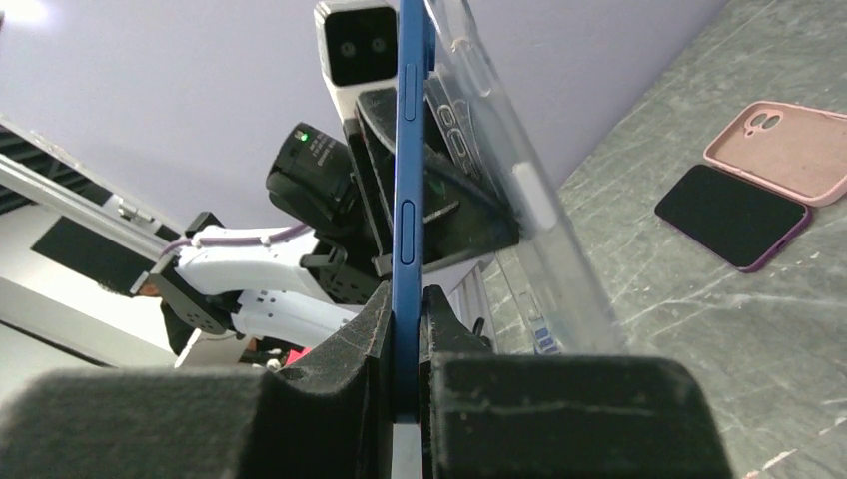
* **width across the phone near x=742, y=220:** 7 centimeters.
* **point-to-point distance the pink case near x=780, y=147–the phone near x=742, y=220:** 8 centimeters.
